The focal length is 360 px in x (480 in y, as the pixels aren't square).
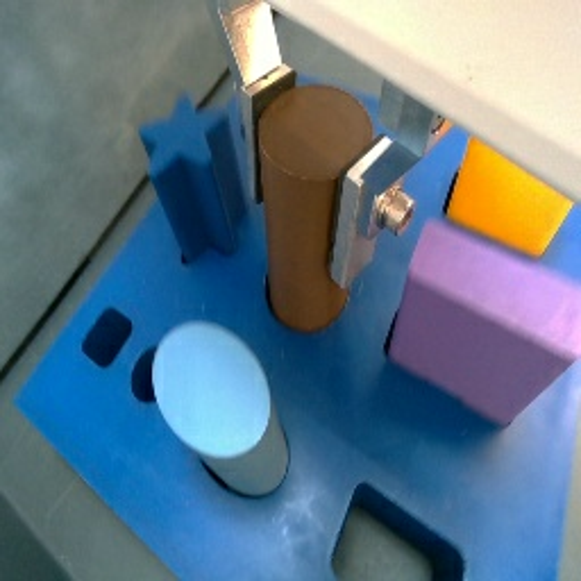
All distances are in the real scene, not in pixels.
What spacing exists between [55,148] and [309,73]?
224mm

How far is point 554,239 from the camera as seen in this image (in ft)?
0.590

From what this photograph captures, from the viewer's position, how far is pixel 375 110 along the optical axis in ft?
0.759

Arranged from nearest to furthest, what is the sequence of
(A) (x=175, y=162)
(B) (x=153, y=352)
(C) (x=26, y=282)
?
1. (A) (x=175, y=162)
2. (B) (x=153, y=352)
3. (C) (x=26, y=282)

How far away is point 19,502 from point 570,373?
0.290 m

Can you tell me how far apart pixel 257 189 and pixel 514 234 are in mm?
128

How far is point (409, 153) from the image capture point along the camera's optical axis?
105mm

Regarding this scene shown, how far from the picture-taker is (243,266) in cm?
19.3

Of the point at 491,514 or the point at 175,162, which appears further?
the point at 175,162

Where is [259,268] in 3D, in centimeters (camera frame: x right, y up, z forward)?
(-1.3, 1.0, 19.1)

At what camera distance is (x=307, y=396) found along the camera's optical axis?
162 mm

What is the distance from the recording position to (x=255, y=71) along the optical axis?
0.124 m

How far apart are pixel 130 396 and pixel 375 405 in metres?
0.115

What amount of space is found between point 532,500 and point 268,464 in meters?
0.102

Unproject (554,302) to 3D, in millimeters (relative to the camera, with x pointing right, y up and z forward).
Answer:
(86, -2, 111)

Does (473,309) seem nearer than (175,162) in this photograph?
Yes

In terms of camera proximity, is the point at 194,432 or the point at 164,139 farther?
the point at 164,139

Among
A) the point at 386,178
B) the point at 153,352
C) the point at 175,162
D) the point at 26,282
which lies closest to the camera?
the point at 386,178

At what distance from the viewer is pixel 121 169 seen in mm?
289

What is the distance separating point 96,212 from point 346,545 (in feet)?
0.815

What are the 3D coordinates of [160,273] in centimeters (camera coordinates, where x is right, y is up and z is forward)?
(-6.9, 0.8, 19.8)

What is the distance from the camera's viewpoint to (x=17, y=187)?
0.246m

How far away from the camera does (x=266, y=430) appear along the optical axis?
4.27 inches
